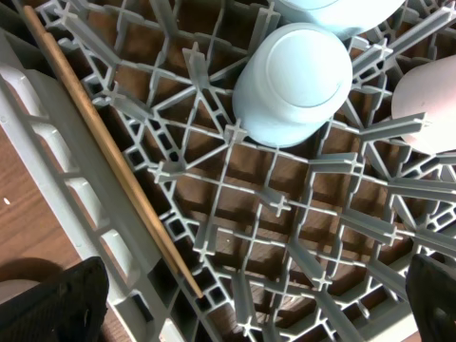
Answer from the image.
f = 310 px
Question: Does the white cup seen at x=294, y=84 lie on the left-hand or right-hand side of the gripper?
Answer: right

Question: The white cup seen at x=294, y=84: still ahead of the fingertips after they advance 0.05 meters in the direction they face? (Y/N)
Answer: Y

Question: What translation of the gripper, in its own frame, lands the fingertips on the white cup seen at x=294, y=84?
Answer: 0.024 meters to the right, 0.044 meters up and 0.102 meters forward

